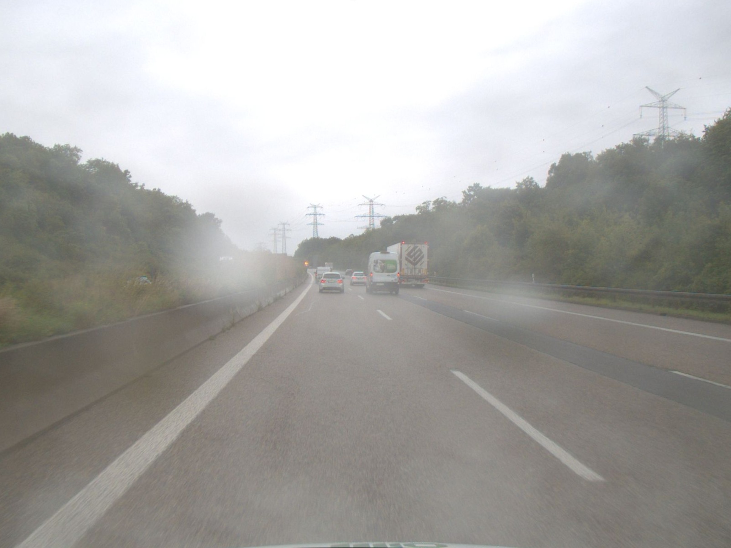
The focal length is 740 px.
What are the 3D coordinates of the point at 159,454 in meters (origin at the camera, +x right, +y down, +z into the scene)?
(-1.74, 1.45, 6.19)

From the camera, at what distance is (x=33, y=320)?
7.39 m

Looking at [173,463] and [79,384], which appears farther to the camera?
[79,384]

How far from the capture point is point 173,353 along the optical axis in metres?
12.3

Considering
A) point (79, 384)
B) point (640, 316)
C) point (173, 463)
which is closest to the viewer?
point (173, 463)

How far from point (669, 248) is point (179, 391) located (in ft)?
113

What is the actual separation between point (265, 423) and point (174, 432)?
93cm

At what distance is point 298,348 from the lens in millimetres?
14500

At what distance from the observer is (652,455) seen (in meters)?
6.27

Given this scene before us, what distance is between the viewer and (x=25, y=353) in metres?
6.80

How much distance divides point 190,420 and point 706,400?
6.15 metres

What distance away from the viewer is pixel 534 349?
15.0m

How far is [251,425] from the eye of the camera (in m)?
7.28

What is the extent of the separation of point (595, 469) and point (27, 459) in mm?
4487

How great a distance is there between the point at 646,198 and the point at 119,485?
48471 millimetres

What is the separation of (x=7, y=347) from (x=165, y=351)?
17.6 feet

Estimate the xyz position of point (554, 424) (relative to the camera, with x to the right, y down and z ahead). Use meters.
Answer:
(1.94, 1.46, 7.61)

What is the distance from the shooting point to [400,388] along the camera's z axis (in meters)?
9.68

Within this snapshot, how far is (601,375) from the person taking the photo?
11.1 m

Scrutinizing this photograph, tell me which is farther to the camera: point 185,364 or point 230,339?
point 230,339

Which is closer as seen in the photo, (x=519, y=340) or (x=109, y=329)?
(x=109, y=329)

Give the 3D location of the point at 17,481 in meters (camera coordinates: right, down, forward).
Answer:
(-2.54, 1.44, 5.33)

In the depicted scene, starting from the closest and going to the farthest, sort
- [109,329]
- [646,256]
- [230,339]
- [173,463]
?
[173,463]
[109,329]
[230,339]
[646,256]
